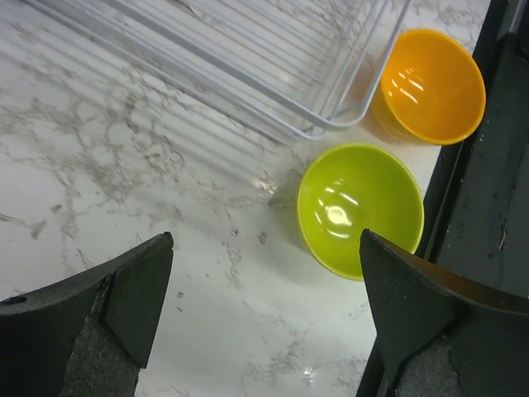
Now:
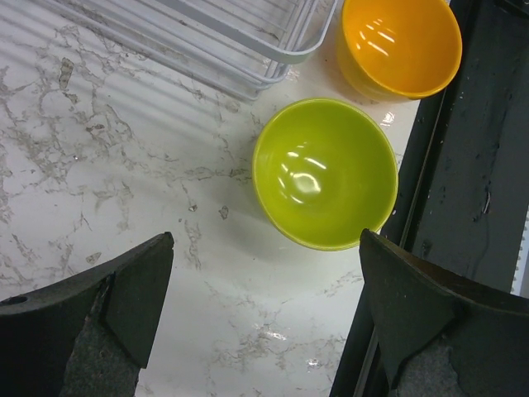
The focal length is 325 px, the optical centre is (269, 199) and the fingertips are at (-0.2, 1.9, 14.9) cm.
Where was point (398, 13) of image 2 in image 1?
[429, 65]
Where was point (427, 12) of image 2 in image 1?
[456, 68]
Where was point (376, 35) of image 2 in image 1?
[407, 83]
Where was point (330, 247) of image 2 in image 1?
[355, 276]
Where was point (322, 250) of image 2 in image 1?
[348, 277]
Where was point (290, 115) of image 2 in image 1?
[329, 156]
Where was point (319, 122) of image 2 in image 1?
[354, 164]
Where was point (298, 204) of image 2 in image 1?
[330, 234]
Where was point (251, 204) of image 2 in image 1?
[286, 232]
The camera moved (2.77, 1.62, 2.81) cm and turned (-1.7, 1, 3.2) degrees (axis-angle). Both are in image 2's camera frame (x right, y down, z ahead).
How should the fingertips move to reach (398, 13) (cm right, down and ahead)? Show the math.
Same point in image 1: (429, 65)
Lens distortion: small
With the camera's turn undone = (429, 65) rotated by (1.7, -1, -3.2) degrees = (416, 46)
Shift in y = 46 - 13 = 33 px
Pixels from centre = 46 - 199 = -153 px
Depth = (focal length · move down - pixels from centre · move ahead) / shift = (325 · 1.62 - (-153) · 2.81) / 33 = (526.5 - (-429.93)) / 33 = 956.43 / 33 = 29.0 cm
Right of the camera ≈ 11.7 cm
Down from the camera ≈ -16.8 cm
From the fingertips = (right, down, depth) - fingertips = (11.7, -16.8, 29.0) - (-0.2, 1.9, 14.9) = (11.9, -18.7, 14.1) cm
Between the fingers? no
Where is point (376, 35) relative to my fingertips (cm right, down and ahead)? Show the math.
Same point in image 1: (407, 83)
Lens distortion: small
With the camera's turn undone = (407, 83) rotated by (1.7, -1, -3.2) degrees = (395, 65)
Shift in y = 65 - 35 = 30 px
Pixels from centre = 65 - 199 = -134 px
Depth = (focal length · move down - pixels from centre · move ahead) / shift = (325 · 1.62 - (-134) · 2.81) / 30 = (526.5 - (-376.54)) / 30 = 903.04 / 30 = 30.1 cm
Right of the camera ≈ 10.1 cm
Down from the camera ≈ -15.4 cm
From the fingertips = (right, down, depth) - fingertips = (10.1, -15.4, 30.1) - (-0.2, 1.9, 14.9) = (10.3, -17.3, 15.2) cm
Between the fingers? no
